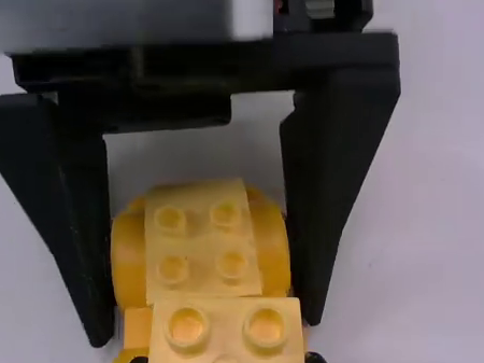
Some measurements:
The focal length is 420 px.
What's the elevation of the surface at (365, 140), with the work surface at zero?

6.1 centimetres

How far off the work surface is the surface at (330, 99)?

7.0 centimetres

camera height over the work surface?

14.8 centimetres

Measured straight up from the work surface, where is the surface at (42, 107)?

7.3 centimetres

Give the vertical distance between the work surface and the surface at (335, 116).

6.7 centimetres

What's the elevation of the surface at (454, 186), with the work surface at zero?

0.0 centimetres

